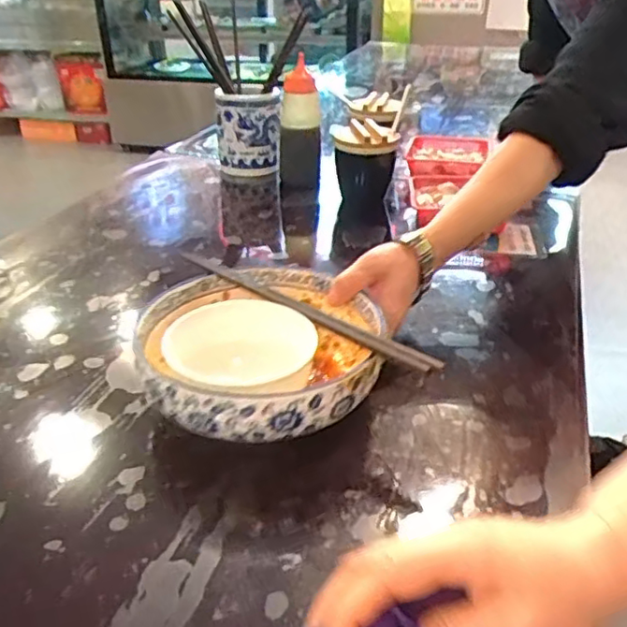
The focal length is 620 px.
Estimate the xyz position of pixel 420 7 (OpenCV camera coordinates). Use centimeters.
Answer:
(42.4, -121.0, 246.4)

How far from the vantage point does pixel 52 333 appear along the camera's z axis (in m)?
0.578

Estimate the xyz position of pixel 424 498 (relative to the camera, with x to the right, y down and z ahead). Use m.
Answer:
(0.075, 0.125, 0.420)

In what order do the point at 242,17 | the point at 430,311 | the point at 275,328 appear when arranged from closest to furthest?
1. the point at 275,328
2. the point at 430,311
3. the point at 242,17

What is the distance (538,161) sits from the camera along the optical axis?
58.8 cm

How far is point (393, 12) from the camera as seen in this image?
2676mm

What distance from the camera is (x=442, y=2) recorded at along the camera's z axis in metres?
2.518

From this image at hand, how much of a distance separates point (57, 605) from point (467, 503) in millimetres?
258

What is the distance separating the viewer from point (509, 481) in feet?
1.412

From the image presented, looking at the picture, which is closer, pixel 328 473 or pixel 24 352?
pixel 328 473

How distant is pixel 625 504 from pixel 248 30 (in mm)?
2339

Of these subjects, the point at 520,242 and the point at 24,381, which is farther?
the point at 520,242

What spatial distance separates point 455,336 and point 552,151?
0.198 m

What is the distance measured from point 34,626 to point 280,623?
0.131m

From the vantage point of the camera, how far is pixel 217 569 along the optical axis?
370mm

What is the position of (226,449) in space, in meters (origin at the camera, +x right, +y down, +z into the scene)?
(-0.062, 0.098, 0.449)

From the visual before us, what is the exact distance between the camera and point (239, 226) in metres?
0.996

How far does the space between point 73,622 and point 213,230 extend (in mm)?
704

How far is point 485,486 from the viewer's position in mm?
427

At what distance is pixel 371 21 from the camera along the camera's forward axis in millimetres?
2584

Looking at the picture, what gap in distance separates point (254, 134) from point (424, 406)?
0.526m

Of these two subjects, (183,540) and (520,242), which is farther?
(520,242)

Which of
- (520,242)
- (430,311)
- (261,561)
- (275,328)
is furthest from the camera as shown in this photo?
(520,242)
